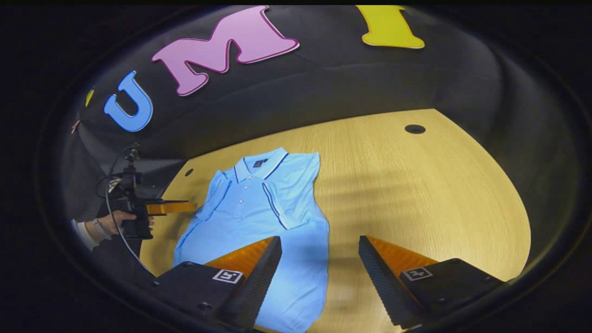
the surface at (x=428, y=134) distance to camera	333 mm.
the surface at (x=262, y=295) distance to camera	70 mm.
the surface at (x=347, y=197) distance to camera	294 mm.
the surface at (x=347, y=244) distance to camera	224 mm.
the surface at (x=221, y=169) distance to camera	547 mm.
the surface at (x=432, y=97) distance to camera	362 mm.
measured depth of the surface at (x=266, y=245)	123 mm.
